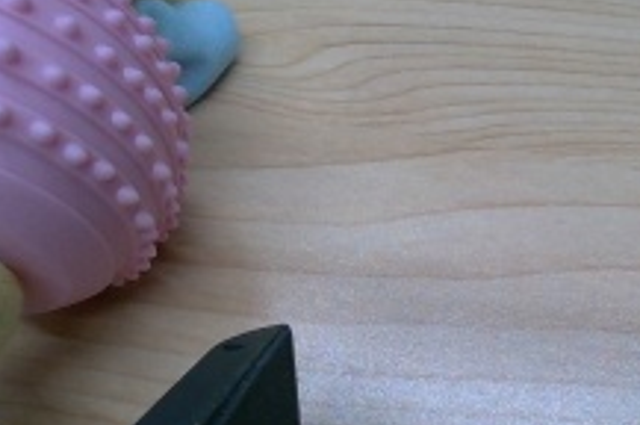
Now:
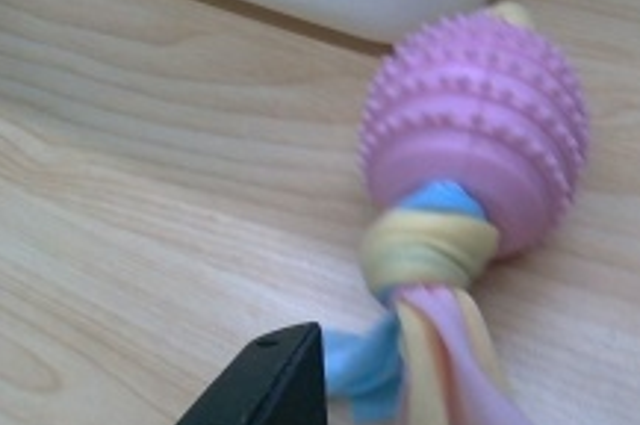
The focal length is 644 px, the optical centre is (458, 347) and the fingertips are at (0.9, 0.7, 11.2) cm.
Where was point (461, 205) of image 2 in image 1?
out of view
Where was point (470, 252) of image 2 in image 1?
out of view
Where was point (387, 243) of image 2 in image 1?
out of view
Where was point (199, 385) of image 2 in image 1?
out of view
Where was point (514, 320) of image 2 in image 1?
[141, 385]
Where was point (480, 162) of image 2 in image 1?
out of view
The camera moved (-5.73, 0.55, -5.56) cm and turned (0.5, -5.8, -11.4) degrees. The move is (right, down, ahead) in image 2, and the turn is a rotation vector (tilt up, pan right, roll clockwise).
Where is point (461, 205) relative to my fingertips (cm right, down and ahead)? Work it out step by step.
In image 1: out of view, so can't triangulate
Estimated depth: about 13.6 cm
Right of the camera = (x - centre x) * depth / focal length = (461 - 458) * 13.6 / 644 = 0.1 cm
Down from the camera = (y - centre y) * depth / focal length = (205 - 347) * 13.6 / 644 = -3.0 cm
Offset = (right, down, depth) - fingertips = (0.1, -3.0, 13.6) - (0.9, 0.7, 11.2) = (-0.8, -3.7, 2.4) cm
Between the fingers? no
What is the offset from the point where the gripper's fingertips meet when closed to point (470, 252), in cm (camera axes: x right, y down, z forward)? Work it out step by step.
In image 1: out of view, so can't triangulate
Estimated depth: about 14.0 cm
Right of the camera = (x - centre x) * depth / focal length = (470 - 458) * 14.0 / 644 = 0.3 cm
Down from the camera = (y - centre y) * depth / focal length = (252 - 347) * 14.0 / 644 = -2.1 cm
Offset = (right, down, depth) - fingertips = (0.3, -2.1, 14.0) - (0.9, 0.7, 11.2) = (-0.6, -2.8, 2.8) cm
Between the fingers? no
